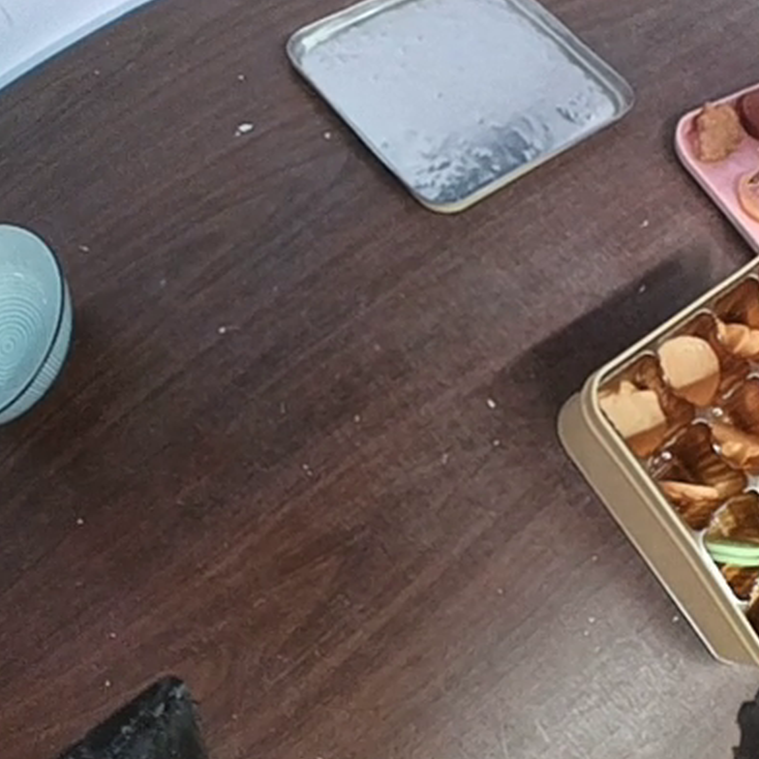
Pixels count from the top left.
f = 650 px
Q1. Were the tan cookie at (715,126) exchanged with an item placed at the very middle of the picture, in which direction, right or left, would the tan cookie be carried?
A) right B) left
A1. B

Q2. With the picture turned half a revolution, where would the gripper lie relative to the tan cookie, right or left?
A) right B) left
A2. A

